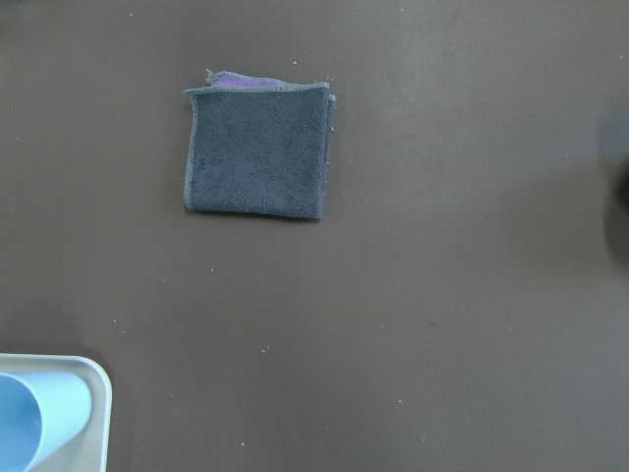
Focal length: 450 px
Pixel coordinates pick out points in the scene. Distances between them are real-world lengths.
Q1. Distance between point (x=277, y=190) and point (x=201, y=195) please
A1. 0.067 m

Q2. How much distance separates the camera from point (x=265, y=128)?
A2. 0.411 m

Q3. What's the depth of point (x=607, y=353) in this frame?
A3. 0.374 m

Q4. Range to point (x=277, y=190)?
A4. 0.400 m

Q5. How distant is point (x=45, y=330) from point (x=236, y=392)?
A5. 0.179 m

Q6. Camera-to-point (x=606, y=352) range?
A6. 0.374 m

